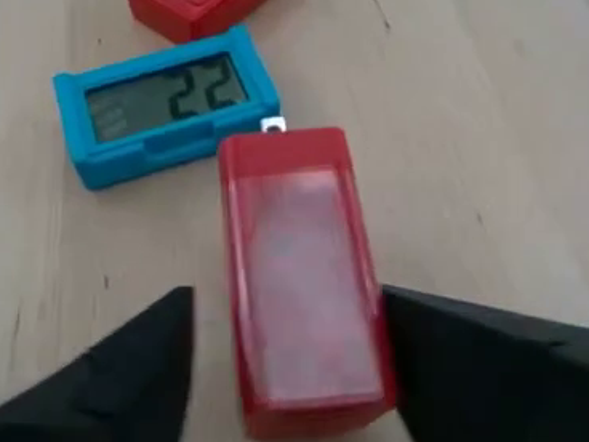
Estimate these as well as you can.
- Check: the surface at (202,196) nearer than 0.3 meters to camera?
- Yes
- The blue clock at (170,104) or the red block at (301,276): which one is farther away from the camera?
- The blue clock
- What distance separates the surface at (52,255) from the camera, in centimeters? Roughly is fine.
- 14 centimeters
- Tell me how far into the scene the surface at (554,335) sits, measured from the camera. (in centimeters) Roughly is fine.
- 7 centimeters
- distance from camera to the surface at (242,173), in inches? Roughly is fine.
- 4 inches
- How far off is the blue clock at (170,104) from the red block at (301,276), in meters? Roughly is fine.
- 0.08 meters
